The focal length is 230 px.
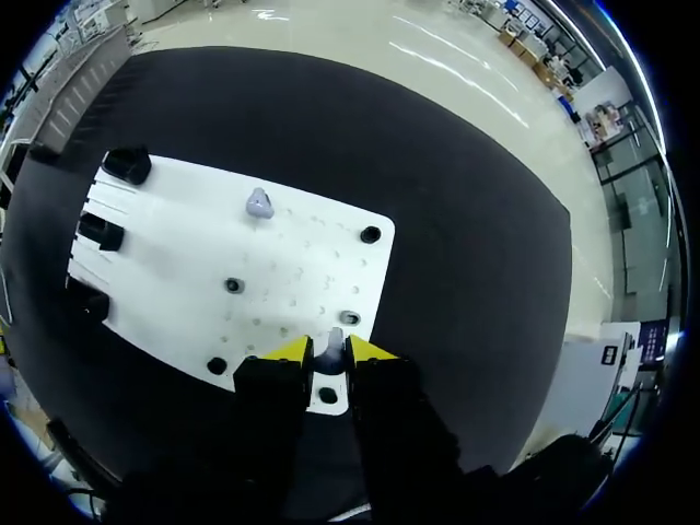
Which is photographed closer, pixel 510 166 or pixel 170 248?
pixel 170 248

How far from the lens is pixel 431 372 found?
0.563ft

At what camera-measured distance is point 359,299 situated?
0.162m

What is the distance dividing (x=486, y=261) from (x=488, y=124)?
20.0 cm

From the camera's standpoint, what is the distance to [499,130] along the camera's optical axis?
233 millimetres

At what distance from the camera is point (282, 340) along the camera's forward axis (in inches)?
5.85

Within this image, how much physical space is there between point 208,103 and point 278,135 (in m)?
0.091

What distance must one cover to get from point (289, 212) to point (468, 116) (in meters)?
0.268

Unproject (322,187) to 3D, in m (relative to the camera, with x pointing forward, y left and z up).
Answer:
(0.174, 0.012, 0.052)

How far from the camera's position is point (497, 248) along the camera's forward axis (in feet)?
0.666

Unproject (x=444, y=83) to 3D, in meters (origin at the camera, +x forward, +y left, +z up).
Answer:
(0.208, -0.136, 0.217)

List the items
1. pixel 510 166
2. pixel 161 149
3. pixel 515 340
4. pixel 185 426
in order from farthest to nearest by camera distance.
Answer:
pixel 510 166
pixel 515 340
pixel 161 149
pixel 185 426

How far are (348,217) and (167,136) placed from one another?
0.190 meters

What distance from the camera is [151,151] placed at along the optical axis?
14.9cm

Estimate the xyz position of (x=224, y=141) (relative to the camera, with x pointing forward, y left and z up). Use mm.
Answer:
(164, 96, 97)

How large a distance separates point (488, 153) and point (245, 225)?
0.931ft

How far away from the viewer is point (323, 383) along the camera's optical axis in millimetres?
149

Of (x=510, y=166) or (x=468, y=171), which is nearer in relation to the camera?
(x=468, y=171)

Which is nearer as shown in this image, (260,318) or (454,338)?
(260,318)

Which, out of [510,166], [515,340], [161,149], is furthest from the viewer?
[510,166]

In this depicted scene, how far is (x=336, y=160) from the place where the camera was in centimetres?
17.9

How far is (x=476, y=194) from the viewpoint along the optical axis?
0.206 metres

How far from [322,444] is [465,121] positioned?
382mm
